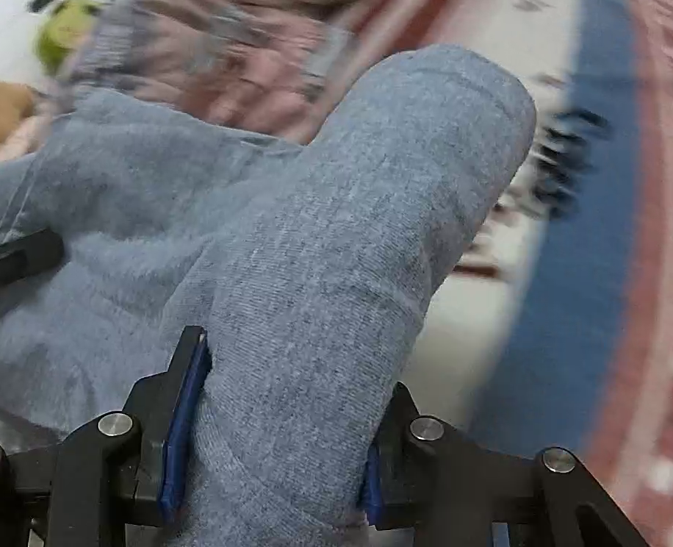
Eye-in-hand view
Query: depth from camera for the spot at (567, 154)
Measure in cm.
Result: I'd say 33.6 centimeters.
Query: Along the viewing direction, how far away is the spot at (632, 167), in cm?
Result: Roughly 29.6 centimeters.
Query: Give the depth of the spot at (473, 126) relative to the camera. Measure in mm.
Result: I'd say 111 millimeters.
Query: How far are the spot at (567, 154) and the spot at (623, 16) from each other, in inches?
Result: Approximately 11.2 inches.
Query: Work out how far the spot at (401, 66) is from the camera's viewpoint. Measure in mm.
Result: Roughly 124 millimeters.
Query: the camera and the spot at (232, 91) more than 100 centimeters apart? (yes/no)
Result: No.
